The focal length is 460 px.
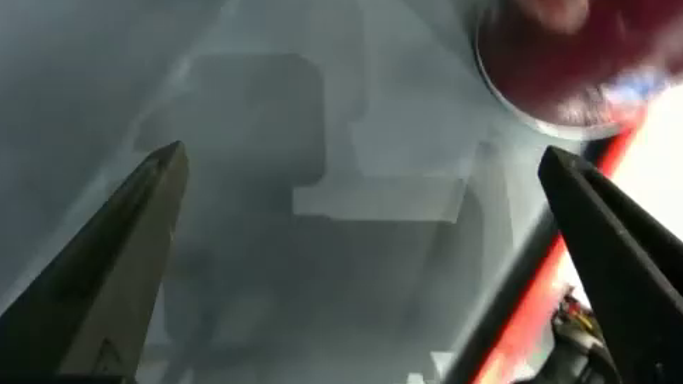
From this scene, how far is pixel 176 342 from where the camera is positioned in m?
0.158

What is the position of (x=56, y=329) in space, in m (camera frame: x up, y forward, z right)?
(-0.021, 0.071, -0.044)

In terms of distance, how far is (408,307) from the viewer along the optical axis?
0.509 feet

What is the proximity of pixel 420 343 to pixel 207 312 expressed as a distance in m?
0.073

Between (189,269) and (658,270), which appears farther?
(189,269)

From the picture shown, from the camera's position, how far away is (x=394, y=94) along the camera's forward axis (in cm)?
16.8

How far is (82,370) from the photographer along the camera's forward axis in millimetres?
72

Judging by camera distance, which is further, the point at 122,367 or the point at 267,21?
the point at 267,21

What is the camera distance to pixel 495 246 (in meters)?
0.157

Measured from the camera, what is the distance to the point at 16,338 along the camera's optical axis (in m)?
0.070

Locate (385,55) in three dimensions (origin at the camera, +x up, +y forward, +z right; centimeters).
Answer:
(5.0, 17.0, 1.6)

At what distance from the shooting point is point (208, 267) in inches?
6.36

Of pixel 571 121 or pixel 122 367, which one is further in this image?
pixel 571 121

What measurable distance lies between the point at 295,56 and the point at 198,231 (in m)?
0.073

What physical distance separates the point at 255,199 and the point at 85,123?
0.072 m

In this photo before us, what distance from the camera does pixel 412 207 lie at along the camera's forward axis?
16.1 cm

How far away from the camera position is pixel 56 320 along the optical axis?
7.3 cm

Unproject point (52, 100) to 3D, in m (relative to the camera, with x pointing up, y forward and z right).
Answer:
(0.035, 0.174, -0.111)

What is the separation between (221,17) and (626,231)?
0.152m

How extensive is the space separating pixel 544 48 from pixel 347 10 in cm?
7.7

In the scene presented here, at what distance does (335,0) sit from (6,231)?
149mm
